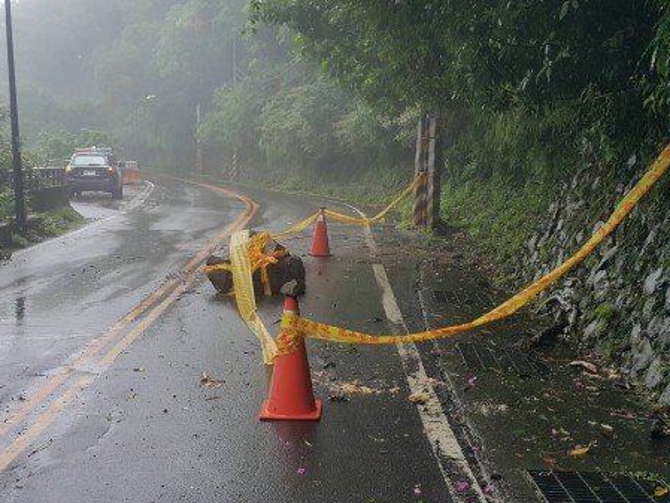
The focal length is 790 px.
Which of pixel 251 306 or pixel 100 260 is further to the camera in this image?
pixel 100 260

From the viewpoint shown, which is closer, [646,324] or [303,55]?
[646,324]

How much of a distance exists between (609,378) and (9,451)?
15.5 ft

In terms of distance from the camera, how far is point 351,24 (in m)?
17.8

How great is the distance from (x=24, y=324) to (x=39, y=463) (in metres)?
4.38

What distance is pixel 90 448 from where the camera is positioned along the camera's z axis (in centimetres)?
525

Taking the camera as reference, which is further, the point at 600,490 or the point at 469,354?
the point at 469,354

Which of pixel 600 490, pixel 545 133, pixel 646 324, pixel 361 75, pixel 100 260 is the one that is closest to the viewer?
pixel 600 490

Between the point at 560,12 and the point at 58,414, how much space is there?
5708 mm

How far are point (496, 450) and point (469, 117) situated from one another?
1709cm

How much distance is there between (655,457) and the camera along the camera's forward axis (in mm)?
5063

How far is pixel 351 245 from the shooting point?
16.5m

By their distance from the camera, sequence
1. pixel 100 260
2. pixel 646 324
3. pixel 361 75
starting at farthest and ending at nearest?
pixel 361 75
pixel 100 260
pixel 646 324

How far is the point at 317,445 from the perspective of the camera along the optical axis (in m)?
5.33

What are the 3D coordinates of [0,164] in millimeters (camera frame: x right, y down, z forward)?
(-9621, -2493, 23201)

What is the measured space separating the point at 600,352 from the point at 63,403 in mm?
4724

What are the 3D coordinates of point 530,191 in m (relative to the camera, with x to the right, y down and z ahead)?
(3.31, -1.01, 13.37)

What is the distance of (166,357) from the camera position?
7.55m

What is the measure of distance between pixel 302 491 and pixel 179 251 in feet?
36.7

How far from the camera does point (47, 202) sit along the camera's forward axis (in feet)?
75.7

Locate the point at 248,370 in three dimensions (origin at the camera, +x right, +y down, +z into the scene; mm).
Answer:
(-772, 1066, 7125)

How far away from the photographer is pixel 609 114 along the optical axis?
796 cm

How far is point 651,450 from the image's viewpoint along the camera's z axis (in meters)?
5.19
